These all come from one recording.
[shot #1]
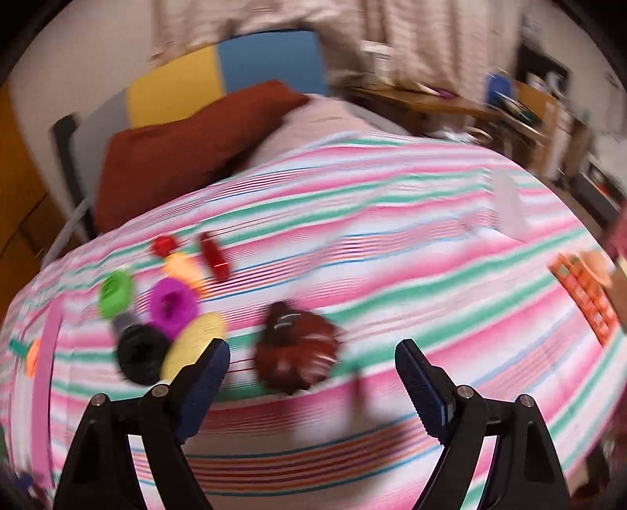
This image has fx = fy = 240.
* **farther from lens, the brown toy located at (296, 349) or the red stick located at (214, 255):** red stick
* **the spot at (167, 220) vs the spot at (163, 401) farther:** spot at (167, 220)
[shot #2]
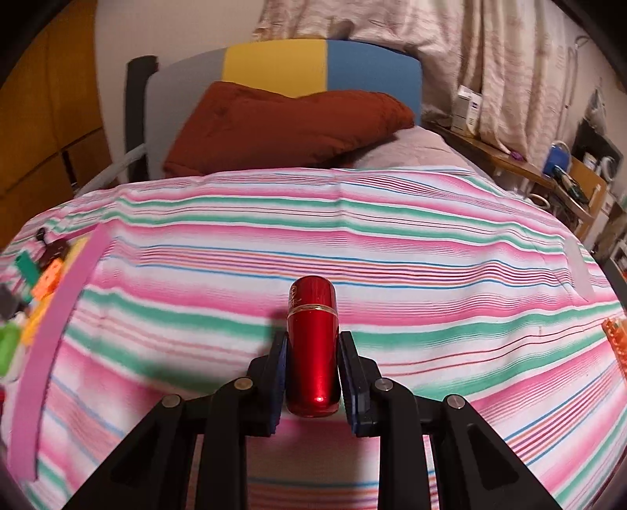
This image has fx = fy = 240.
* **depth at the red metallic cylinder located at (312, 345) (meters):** 0.103
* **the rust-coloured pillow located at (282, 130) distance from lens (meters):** 0.401
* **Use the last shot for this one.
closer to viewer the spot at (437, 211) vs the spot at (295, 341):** spot at (295, 341)
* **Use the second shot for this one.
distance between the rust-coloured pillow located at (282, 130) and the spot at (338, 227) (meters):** 0.284
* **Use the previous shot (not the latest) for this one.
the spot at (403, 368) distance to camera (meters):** 0.099
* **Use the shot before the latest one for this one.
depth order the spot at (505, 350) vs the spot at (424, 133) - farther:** spot at (424, 133)
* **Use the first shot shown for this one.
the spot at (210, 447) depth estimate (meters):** 0.132
